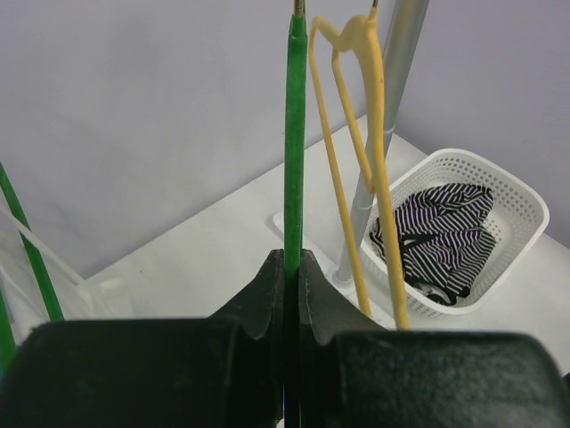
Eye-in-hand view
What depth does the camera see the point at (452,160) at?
72.8 cm.
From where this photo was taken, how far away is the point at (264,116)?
67.7 cm.
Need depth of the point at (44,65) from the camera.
38.6 cm.
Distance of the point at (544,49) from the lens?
58.8 cm.
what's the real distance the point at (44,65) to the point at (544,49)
74.8 cm.
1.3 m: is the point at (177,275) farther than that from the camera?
No.
